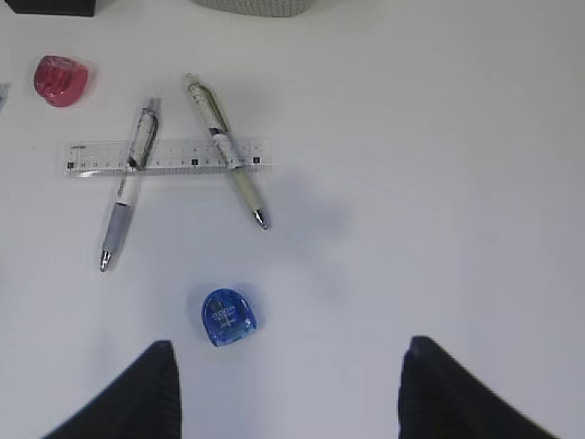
Question: Would cropping away the left half of the photo leave the pink pencil sharpener near (60, 76) in it?
A. yes
B. no
Answer: B.

Question: Sliding the camera sideways to get the pink pencil sharpener near (60, 76) out of the shot quickest, which way should it move, right or left?
A. right
B. left
Answer: A.

Question: Starting a slow downward pan at the top of the picture, which would a viewer see before the other: the blue pencil sharpener near (229, 322) or the pink pencil sharpener near (60, 76)?
A. the pink pencil sharpener
B. the blue pencil sharpener
Answer: A.

Question: If a gradient fades the image to black at its top edge, which of the blue pencil sharpener near (229, 322) or the pink pencil sharpener near (60, 76) would be dimmed more?
A. the blue pencil sharpener
B. the pink pencil sharpener
Answer: B.

